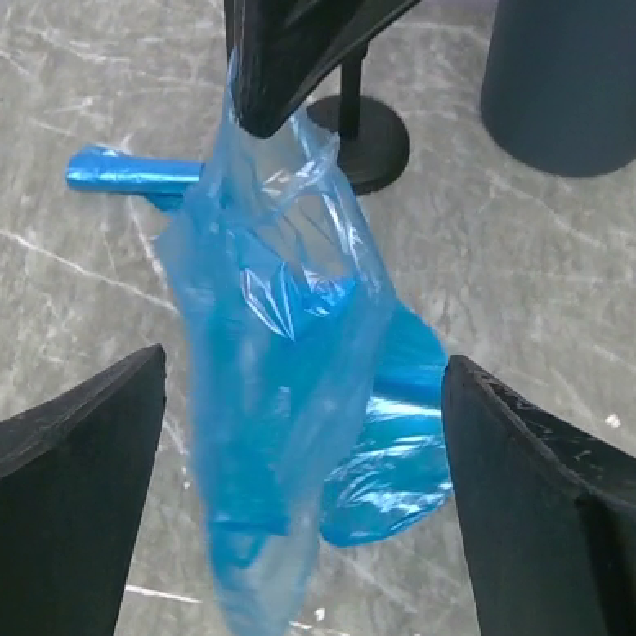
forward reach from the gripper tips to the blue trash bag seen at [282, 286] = 50 millimeters
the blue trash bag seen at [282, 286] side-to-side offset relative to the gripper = 9 millimeters left
